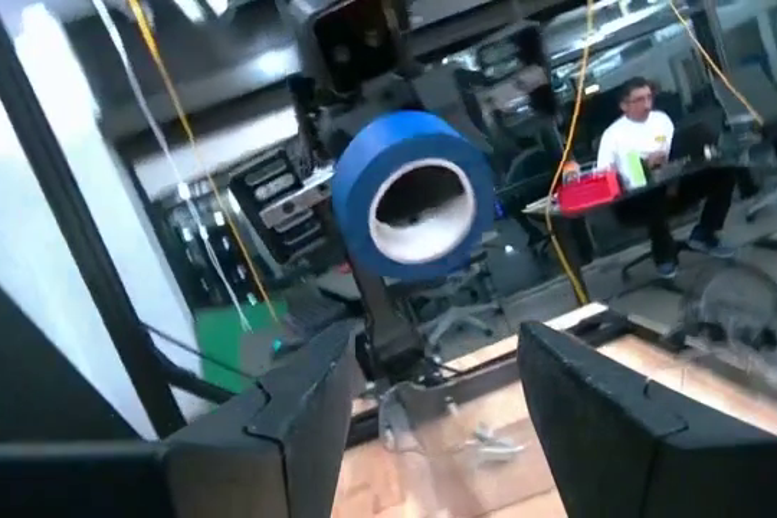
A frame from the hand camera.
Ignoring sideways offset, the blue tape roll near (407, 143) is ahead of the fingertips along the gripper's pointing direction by 0.069 m.
